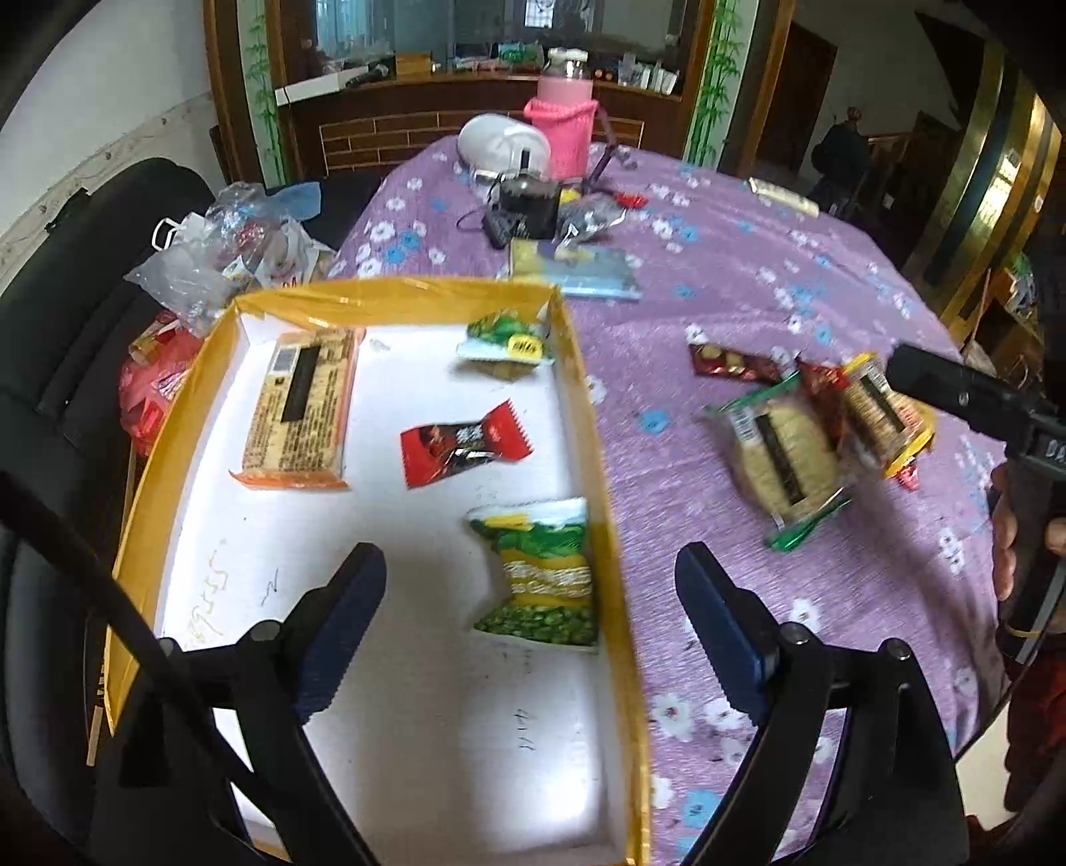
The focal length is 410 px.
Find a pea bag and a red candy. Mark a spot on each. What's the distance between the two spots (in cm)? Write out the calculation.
Pea bag: at (540, 573), depth ≈ 15.9 cm
Red candy: at (464, 443), depth ≈ 20.5 cm
Offset in the image plane ≈ 6.4 cm
Depth offset = 20.5 - 15.9 = 4.6 cm
Distance = √(offset in the image plane² + depth offset²) = √(6.4² + 4.6²) = 7.9 cm
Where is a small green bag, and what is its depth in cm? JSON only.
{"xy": [510, 340], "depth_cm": 22.6}
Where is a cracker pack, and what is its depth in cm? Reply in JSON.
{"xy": [300, 407], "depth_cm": 20.0}
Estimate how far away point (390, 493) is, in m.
0.199
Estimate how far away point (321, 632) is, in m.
0.070
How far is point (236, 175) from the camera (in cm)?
94.5
